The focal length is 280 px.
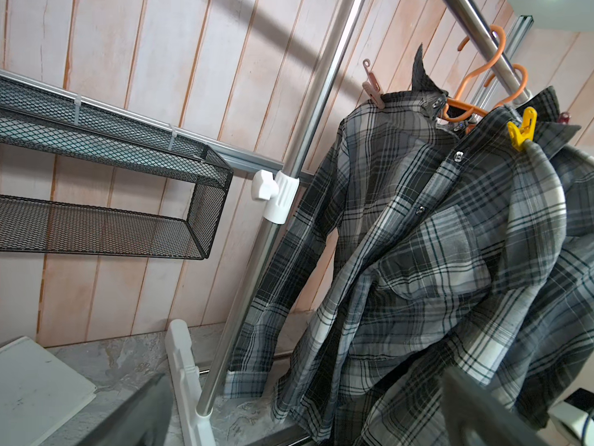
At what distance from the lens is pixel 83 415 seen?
404 mm

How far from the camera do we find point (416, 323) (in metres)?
0.37

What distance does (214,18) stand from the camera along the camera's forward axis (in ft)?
1.33

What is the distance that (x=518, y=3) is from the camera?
67.0cm

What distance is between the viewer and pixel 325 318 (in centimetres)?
40.1

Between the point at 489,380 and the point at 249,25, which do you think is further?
the point at 249,25

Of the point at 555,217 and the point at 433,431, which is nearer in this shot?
the point at 555,217

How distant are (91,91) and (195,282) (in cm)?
35.9

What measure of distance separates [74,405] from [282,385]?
0.30 metres

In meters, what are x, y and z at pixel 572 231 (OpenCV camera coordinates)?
(0.349, 0.010, 0.335)

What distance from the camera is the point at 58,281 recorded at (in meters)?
0.45

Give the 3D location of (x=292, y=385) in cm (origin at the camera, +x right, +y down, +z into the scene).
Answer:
(-0.7, 24.6, 44.4)

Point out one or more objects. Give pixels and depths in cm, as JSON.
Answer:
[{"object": "yellow clothespin", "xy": [521, 131], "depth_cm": 30.1}]

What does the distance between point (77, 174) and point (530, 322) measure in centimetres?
62.0

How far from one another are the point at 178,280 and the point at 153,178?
0.675 ft

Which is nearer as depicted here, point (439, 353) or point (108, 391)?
point (439, 353)

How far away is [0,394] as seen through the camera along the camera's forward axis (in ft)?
1.24

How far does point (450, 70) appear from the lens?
713 mm
